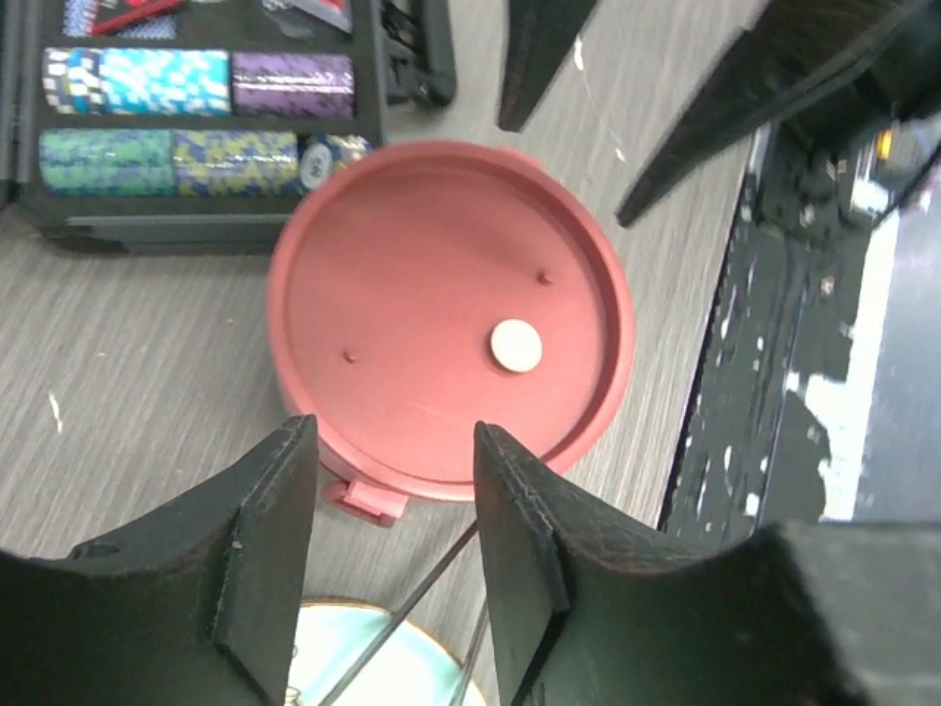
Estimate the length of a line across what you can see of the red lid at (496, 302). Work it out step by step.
Physical size ≈ 14.3 cm
Opposite edges: (278, 370), (620, 264)
Size in the image = √((620 − 278)² + (370 − 264)²) = 358 px
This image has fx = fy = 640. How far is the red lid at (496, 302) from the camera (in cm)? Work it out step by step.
Distance from the camera = focal length × physical size / size in the image = 640 × 14.3 / 358 = 25.6 cm
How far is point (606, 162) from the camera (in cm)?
47.0
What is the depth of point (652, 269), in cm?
45.5
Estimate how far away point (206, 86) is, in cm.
36.2
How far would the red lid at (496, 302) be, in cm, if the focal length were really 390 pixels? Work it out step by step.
Distance from the camera = focal length × physical size / size in the image = 390 × 14.3 / 358 = 15.6 cm
